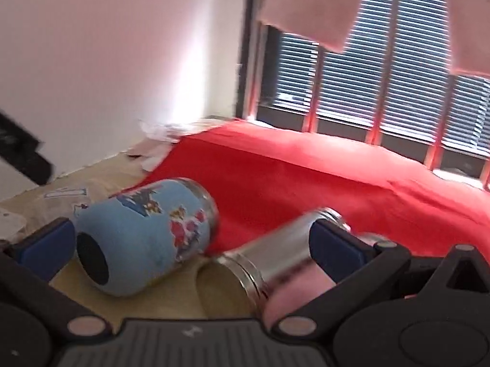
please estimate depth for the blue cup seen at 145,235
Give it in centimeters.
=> 25.8 cm.
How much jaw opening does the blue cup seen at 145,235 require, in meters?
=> 0.075 m.
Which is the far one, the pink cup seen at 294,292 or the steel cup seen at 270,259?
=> The steel cup.
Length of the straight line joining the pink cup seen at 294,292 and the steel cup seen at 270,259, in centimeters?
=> 5.0 cm.
